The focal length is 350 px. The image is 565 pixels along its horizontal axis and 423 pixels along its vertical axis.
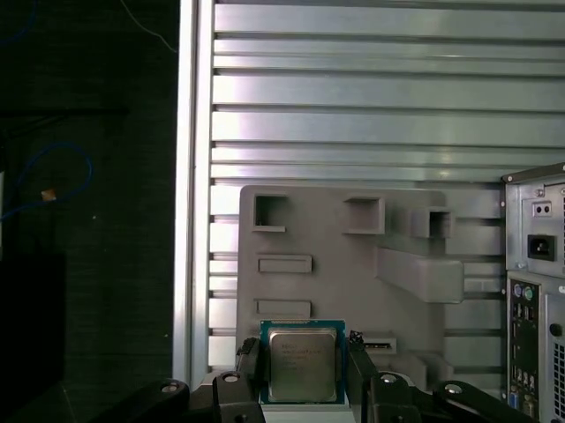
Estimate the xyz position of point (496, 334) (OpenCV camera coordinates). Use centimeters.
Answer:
(23.4, 12.9, 37.6)

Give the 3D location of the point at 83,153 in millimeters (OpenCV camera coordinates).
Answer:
(-703, -223, 1234)

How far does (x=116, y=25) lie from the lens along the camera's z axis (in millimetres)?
1244

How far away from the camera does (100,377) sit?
1.21 meters

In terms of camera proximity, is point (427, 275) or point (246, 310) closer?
point (427, 275)

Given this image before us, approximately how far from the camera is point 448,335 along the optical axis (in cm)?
37.4

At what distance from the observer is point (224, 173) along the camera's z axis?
14.87 inches

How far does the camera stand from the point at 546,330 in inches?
12.26

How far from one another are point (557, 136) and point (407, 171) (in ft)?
0.56

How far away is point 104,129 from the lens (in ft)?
4.05

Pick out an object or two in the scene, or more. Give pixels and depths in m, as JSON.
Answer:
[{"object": "grey block", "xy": [353, 265], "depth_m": 0.367}, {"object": "cpu", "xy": [302, 368], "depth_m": 0.150}]

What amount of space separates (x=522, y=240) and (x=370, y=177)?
17.0 cm

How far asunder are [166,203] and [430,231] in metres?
1.03

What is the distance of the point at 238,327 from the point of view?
36.4cm

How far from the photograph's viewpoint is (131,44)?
124.1cm

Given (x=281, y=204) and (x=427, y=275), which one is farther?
(x=281, y=204)

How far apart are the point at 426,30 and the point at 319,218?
24.0 cm

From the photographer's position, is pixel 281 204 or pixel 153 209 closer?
pixel 281 204
